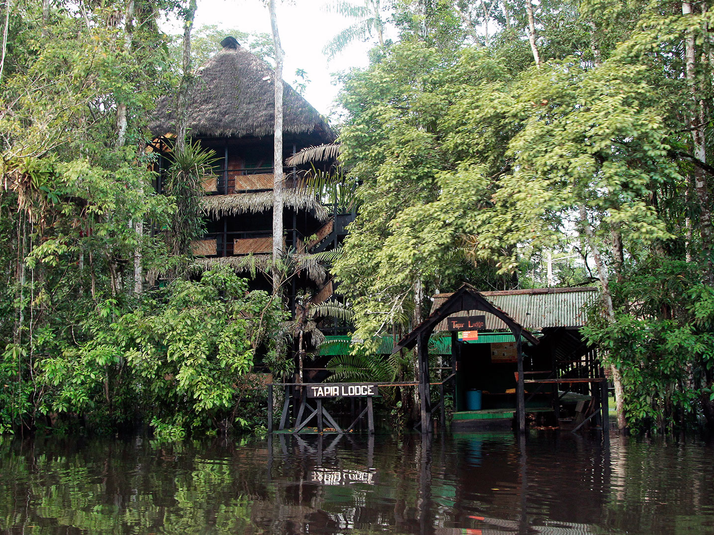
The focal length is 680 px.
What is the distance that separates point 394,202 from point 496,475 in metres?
6.99

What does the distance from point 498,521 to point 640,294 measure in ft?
26.8

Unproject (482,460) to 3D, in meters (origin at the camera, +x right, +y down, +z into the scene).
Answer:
(1.64, 2.53, 8.83)

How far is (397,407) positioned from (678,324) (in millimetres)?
7099

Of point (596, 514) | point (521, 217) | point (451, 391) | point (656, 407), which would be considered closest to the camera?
point (596, 514)

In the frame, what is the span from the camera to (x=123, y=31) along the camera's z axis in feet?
49.4

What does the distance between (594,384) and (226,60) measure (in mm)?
16356

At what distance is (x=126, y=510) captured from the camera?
5958mm

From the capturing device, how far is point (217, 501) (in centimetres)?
632

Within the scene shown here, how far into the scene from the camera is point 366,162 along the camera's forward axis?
47.3 feet

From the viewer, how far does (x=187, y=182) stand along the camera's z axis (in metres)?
16.8

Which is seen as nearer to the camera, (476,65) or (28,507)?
(28,507)

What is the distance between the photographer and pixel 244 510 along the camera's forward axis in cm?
584

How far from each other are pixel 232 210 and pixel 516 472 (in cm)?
1381

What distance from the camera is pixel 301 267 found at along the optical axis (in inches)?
720

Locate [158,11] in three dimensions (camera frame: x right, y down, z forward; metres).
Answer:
(-4.78, -6.20, 16.47)

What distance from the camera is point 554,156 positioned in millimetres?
10117

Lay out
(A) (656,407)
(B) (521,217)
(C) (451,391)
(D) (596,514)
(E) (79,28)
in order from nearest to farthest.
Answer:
(D) (596,514) < (B) (521,217) < (A) (656,407) < (E) (79,28) < (C) (451,391)

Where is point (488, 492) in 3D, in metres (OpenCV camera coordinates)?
(1.26, 2.16, 6.46)

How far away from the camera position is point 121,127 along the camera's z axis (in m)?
15.7

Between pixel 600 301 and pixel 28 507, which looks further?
pixel 600 301

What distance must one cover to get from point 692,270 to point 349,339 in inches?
360

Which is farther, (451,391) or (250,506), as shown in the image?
(451,391)
